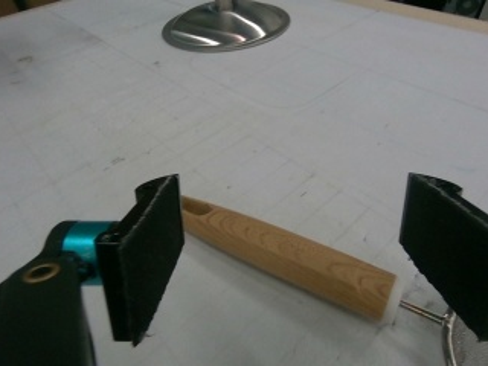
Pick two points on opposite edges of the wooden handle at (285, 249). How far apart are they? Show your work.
Physical size ≈ 1.9 cm
Opposite edges: (275, 275), (292, 234)
Size in pixels = √((292 - 275)² + (275 - 234)²) = 44 px
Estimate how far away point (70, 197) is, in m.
0.200
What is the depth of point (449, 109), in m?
0.233
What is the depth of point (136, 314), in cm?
7.0
